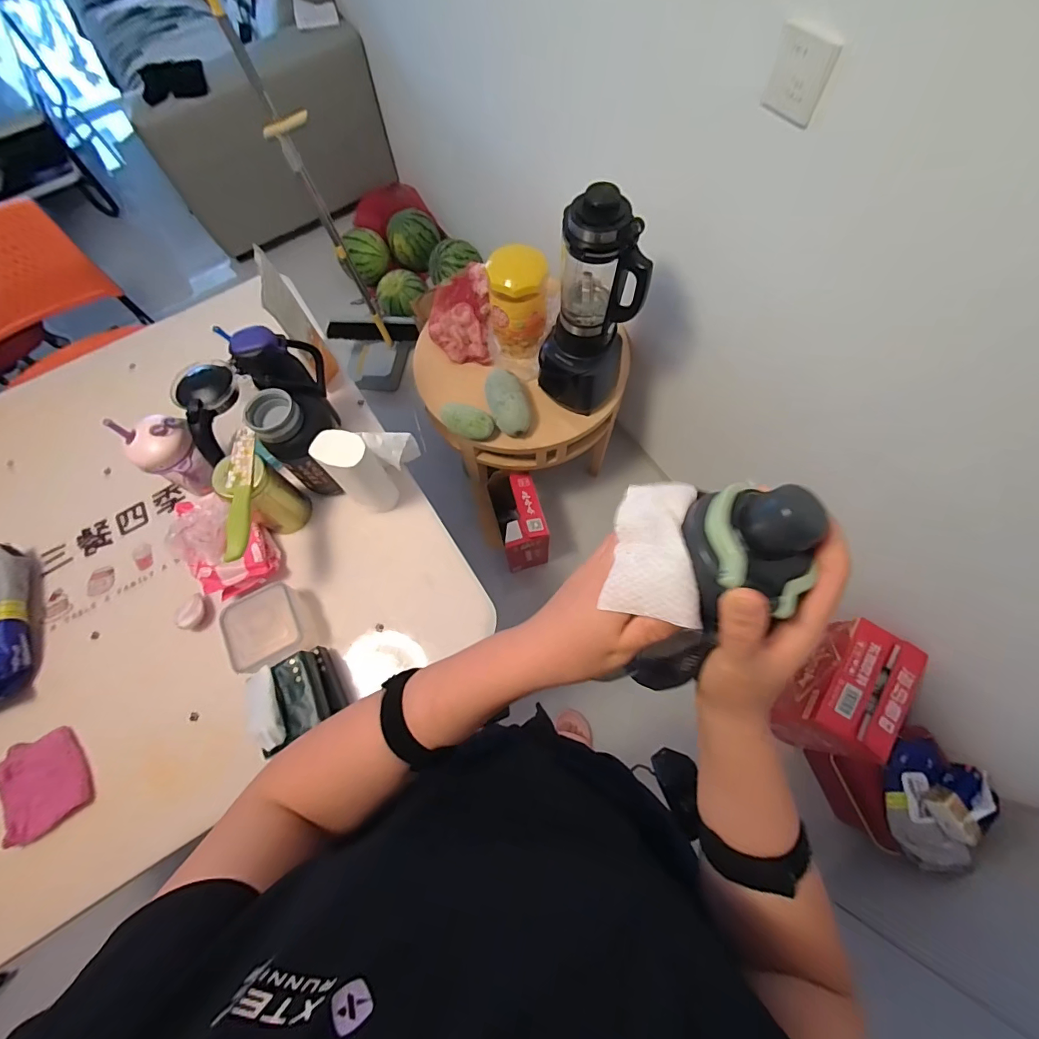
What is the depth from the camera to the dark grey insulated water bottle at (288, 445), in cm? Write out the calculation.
Edges: (248, 403), (342, 492)
Actual size across the line of sight ≈ 20.7 cm
Size in the image = √((342 - 248)² + (492 - 403)²) = 129 px
Focal length ≈ 450 px
Distance from the camera = focal length × actual size / size in the image = 450 × 20.7 / 129 = 72.2 cm
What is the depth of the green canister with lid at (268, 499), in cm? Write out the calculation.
Edges: (221, 460), (303, 527)
Actual size across the line of sight ≈ 17.2 cm
Size in the image = √((303 - 221)² + (527 - 460)²) = 106 px
Distance from the camera = focal length × actual size / size in the image = 450 × 17.2 / 106 = 73.0 cm
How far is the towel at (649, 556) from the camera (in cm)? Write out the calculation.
Edges: (649, 483), (649, 619)
Actual size across the line of sight ≈ 8.2 cm
Size in the image = 619 - 483 = 136 px
Distance from the camera = focal length × actual size / size in the image = 450 × 8.2 / 136 = 27.1 cm
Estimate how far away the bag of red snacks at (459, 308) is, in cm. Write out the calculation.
Edges: (472, 263), (475, 363)
Actual size across the line of sight ≈ 27.4 cm
Size in the image = √((475 - 472)² + (363 - 263)²) = 100 px
Distance from the camera = focal length × actual size / size in the image = 450 × 27.4 / 100 = 123.3 cm
